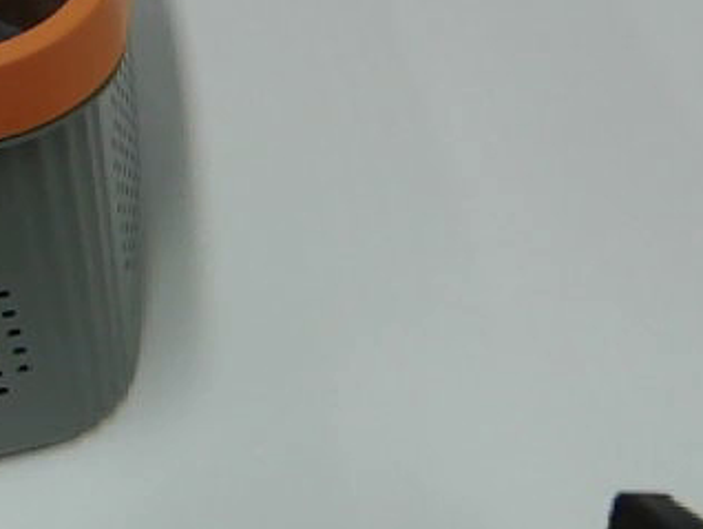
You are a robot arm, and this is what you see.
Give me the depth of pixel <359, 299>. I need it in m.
I'd estimate 0.490 m.
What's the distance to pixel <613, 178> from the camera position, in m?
0.552 m.
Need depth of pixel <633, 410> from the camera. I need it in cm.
Depth: 45.5 cm.
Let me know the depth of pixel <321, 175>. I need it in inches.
Roughly 21.5 in from the viewpoint.
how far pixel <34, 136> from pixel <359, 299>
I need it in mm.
It's about 218 mm.
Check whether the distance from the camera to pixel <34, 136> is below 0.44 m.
Yes
